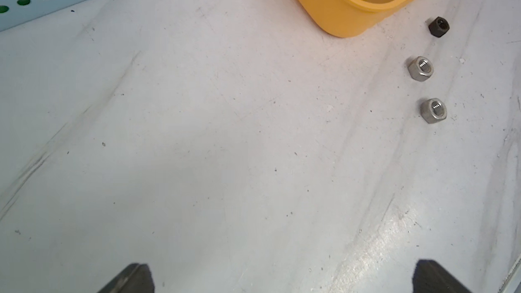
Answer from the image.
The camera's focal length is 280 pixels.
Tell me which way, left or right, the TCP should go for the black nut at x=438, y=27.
right
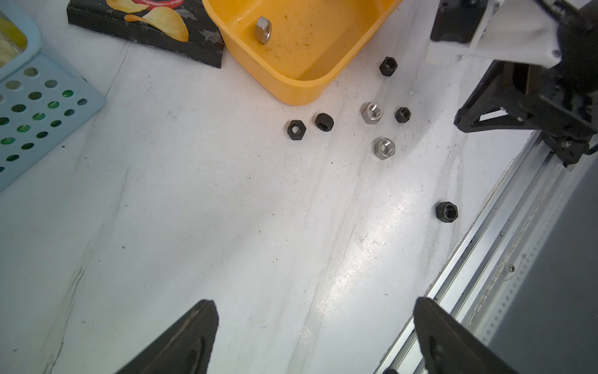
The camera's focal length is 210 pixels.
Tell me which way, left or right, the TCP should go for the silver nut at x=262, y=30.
left
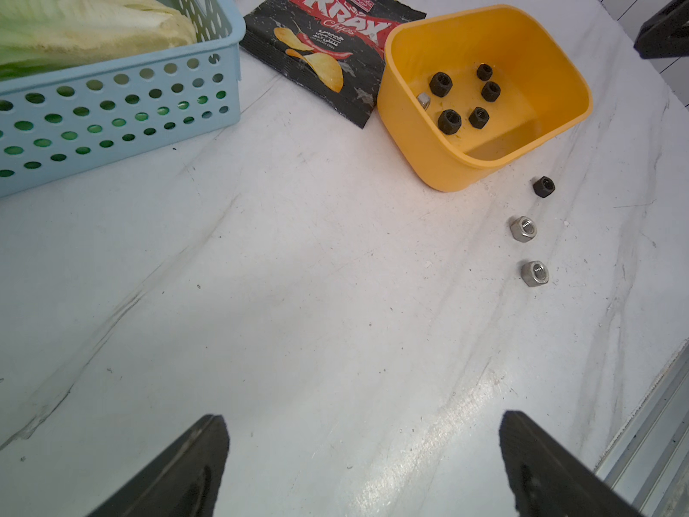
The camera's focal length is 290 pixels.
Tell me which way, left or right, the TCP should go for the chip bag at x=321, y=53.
left
